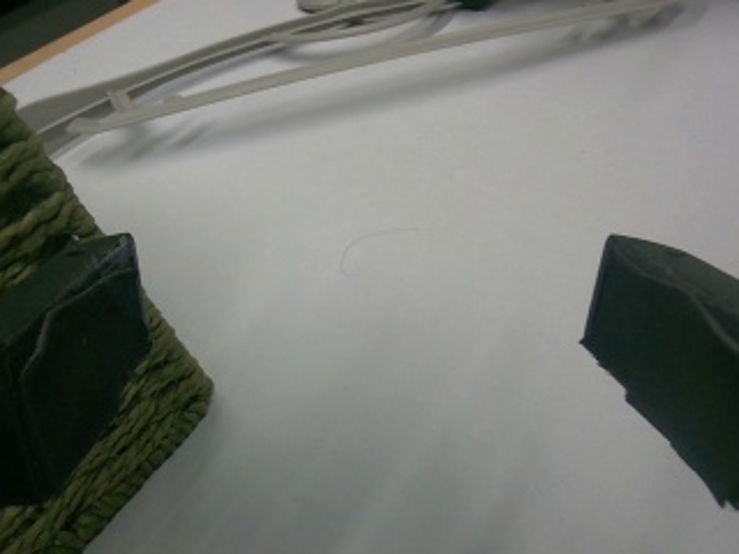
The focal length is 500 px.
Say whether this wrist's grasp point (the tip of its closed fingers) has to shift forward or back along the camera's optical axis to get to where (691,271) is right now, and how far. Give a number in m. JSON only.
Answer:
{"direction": "back", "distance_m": 0.033}

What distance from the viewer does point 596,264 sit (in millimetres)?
179

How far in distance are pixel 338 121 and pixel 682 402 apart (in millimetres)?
215

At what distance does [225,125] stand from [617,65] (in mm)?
207

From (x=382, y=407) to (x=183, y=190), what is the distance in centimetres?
14.9

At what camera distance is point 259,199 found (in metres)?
0.223

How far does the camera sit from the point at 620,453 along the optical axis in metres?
0.136

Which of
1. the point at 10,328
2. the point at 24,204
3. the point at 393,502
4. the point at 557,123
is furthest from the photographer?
the point at 557,123

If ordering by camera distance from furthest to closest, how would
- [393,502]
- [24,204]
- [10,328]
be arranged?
[393,502] → [24,204] → [10,328]

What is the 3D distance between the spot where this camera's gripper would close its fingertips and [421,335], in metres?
0.057

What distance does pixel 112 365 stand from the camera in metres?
0.078

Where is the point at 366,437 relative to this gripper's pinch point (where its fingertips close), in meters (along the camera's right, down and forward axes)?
(-0.003, 0.040, 0.032)

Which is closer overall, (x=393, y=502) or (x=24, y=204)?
(x=24, y=204)

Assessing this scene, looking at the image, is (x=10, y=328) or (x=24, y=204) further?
(x=24, y=204)

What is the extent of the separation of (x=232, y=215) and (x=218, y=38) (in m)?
0.202

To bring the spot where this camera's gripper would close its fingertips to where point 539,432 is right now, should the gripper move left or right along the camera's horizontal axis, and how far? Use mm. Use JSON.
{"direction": "right", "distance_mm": 45}

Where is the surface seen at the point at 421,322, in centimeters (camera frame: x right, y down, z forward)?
(1.7, 1.5, 17.0)

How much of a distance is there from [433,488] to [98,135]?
0.267 m

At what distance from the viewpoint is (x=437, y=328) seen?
16.7 cm

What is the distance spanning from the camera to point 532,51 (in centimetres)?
28.3

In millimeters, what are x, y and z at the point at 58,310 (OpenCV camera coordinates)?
(-43, 5, 66)

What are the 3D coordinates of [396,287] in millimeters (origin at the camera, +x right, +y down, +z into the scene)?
(9, 4, 181)

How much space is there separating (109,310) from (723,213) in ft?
0.667

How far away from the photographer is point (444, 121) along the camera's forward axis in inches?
9.72

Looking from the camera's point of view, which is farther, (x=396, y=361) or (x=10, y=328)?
(x=396, y=361)

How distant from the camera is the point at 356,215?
209mm

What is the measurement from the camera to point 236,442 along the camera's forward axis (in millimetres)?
147
